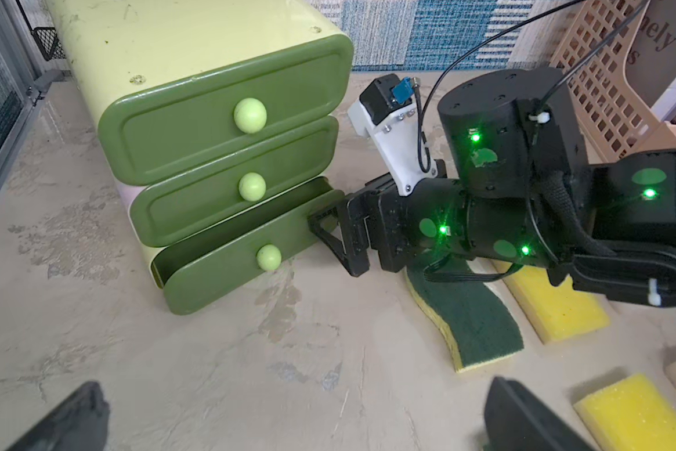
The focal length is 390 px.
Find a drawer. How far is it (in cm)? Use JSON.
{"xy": [179, 206], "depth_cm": 31.3}
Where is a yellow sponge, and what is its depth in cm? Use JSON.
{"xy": [643, 436], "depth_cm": 32.1}
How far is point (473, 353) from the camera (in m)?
0.349
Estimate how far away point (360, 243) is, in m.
0.338
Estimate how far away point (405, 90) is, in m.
0.324
